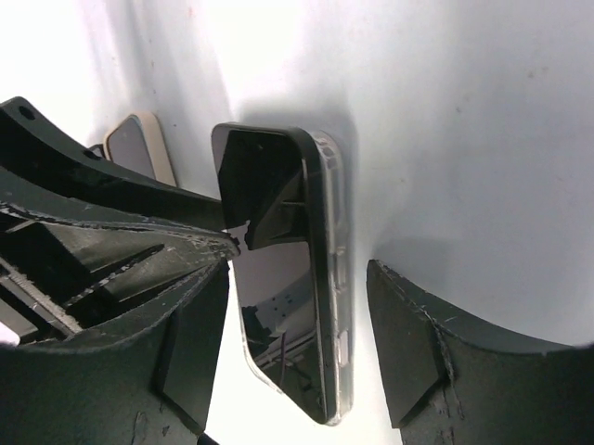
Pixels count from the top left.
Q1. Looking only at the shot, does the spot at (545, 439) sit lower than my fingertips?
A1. yes

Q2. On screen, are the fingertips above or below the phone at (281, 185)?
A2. below

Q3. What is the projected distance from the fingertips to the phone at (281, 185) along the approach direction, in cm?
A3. 2.1 cm

